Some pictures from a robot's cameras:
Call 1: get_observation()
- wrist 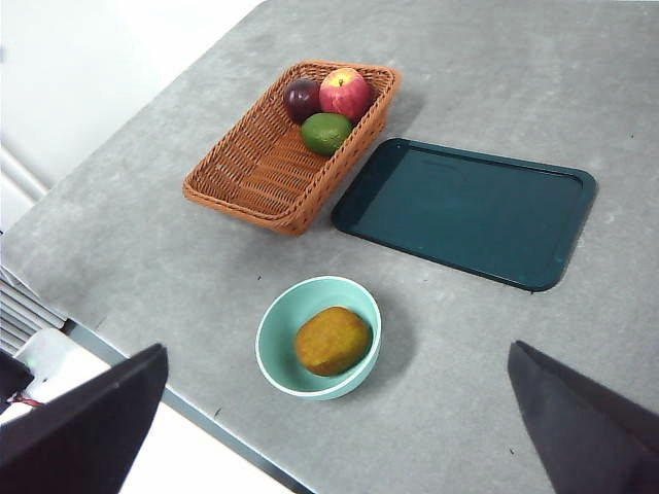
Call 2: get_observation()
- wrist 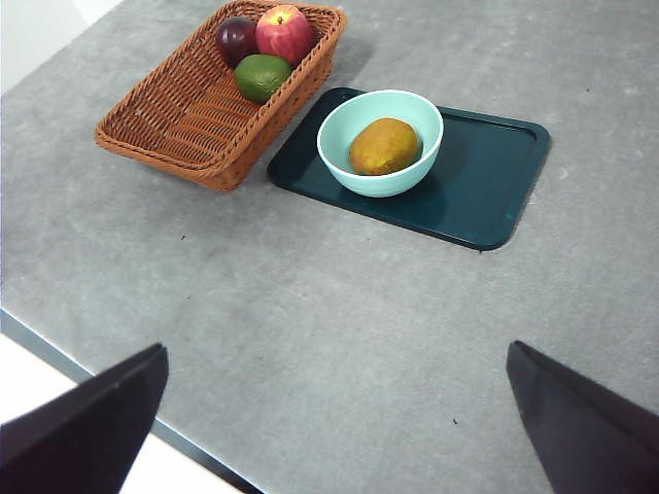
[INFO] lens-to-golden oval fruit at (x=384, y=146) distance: 440 millimeters.
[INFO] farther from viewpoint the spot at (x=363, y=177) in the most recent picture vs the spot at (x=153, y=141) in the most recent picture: The spot at (x=153, y=141) in the most recent picture.
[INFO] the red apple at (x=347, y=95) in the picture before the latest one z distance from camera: 606 millimeters.
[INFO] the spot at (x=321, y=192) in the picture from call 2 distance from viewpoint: 485 millimeters.
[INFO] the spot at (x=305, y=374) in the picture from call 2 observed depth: 380 millimeters.
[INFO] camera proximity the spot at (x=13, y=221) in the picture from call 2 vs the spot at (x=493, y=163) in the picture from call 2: The spot at (x=493, y=163) in the picture from call 2.
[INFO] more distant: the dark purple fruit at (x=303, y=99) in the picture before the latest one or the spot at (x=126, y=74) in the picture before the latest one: The spot at (x=126, y=74) in the picture before the latest one.
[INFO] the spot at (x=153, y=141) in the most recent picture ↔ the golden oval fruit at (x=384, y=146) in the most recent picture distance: 298 millimeters.
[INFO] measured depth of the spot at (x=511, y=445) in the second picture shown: 324 millimeters.
